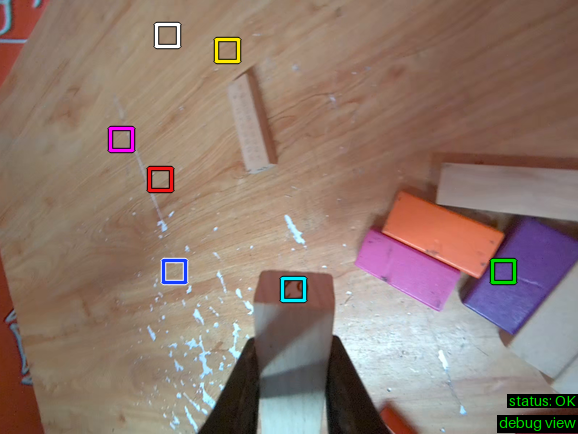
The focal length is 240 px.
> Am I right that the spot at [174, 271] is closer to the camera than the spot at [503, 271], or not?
No.
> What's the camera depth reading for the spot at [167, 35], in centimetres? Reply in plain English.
About 26.1 centimetres.
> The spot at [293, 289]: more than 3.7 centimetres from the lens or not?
Yes.
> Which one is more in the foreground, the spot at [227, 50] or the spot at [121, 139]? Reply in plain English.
The spot at [227, 50] is in front.
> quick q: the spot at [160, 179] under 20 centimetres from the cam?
No.
